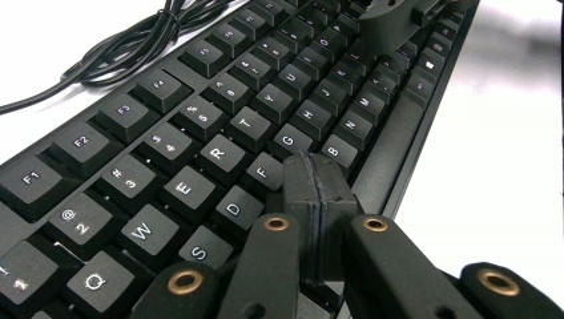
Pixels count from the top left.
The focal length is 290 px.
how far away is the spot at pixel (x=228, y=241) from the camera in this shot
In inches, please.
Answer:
3.9 inches, roughly.
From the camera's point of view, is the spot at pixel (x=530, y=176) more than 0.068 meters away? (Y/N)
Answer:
Y.
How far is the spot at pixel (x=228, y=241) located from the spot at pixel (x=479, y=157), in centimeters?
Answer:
15.5 centimeters
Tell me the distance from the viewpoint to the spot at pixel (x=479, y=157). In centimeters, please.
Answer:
It's roughly 16.8 centimeters from the lens.
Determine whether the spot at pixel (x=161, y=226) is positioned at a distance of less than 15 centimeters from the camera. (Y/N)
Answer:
Y.
